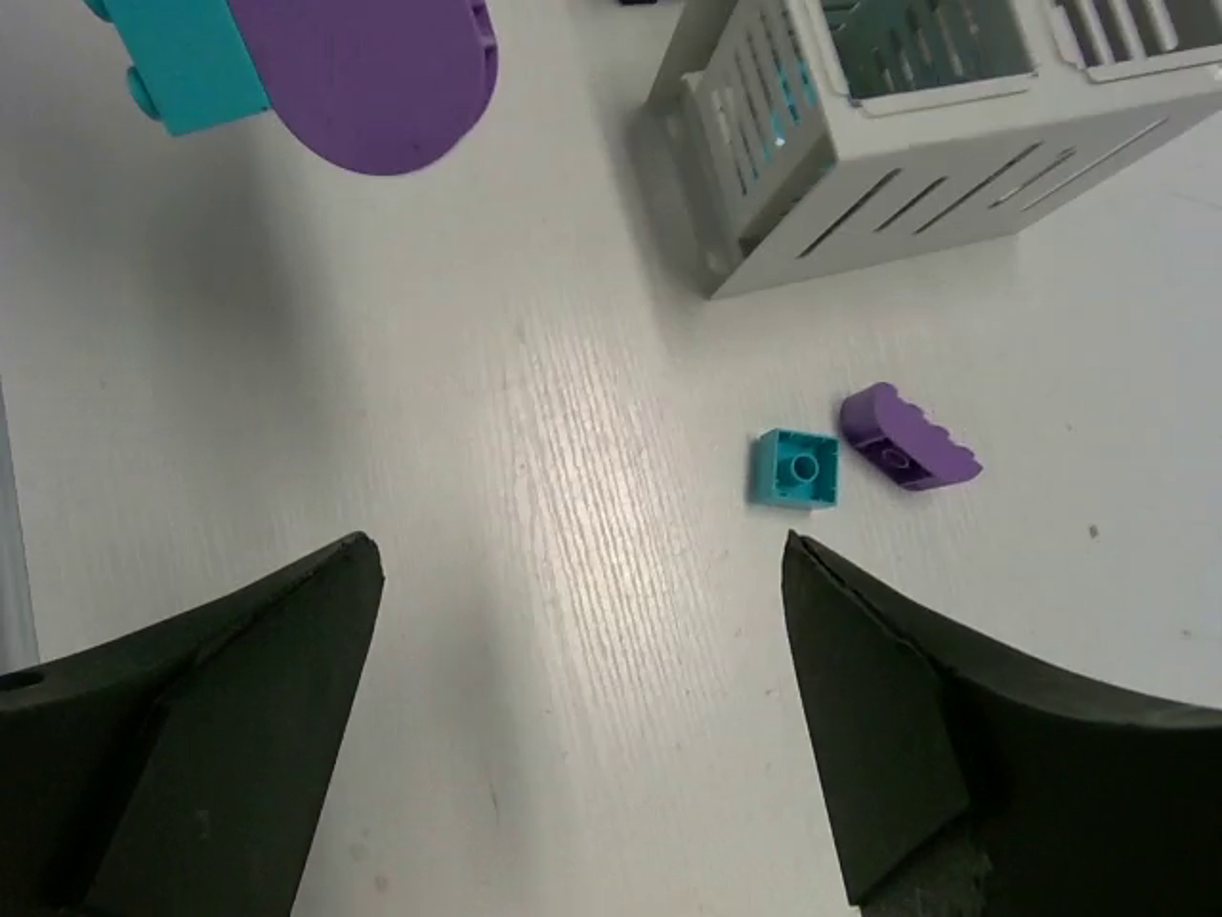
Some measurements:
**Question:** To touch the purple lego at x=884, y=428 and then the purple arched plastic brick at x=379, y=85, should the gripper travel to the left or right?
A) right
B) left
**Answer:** B

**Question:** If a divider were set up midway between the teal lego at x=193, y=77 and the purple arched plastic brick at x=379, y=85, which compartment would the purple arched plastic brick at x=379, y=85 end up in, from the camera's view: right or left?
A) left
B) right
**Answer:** B

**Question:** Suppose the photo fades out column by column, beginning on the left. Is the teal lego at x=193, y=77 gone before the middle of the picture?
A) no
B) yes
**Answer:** B

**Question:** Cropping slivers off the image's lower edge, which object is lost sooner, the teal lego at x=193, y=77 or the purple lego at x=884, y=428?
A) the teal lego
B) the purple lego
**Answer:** B

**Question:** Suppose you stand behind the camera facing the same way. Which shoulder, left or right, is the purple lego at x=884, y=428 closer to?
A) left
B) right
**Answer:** B

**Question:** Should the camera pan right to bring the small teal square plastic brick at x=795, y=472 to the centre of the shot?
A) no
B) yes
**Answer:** B

